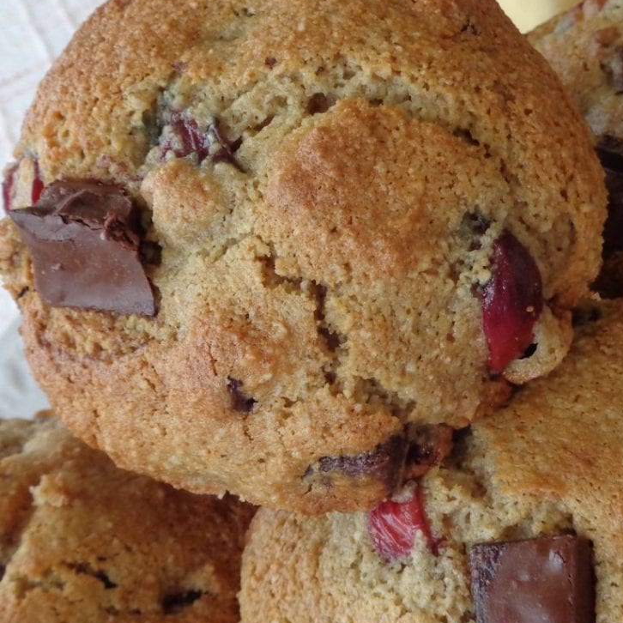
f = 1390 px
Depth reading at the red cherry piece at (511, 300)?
It's 145 millimetres away.
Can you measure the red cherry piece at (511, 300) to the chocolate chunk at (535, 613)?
approx 34 millimetres
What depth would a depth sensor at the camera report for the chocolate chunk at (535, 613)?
About 149 millimetres from the camera.
